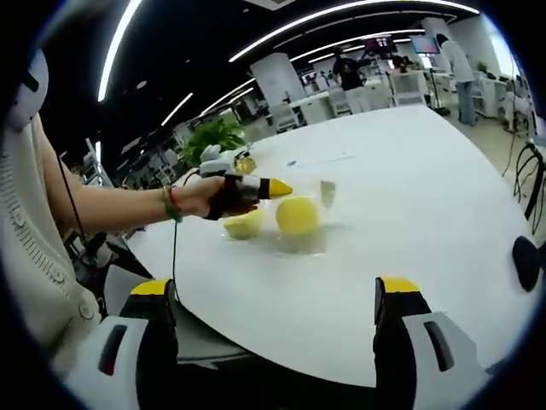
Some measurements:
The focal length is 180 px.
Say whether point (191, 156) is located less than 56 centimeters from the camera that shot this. no
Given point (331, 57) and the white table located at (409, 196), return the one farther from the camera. I think point (331, 57).
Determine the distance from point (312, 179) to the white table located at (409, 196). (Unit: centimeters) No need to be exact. Best guess: 29 centimeters.
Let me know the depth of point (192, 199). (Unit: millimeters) 298 millimeters, roughly.
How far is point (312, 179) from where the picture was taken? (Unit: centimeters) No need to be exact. Maybe 53 centimeters.
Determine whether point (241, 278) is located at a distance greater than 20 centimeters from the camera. yes
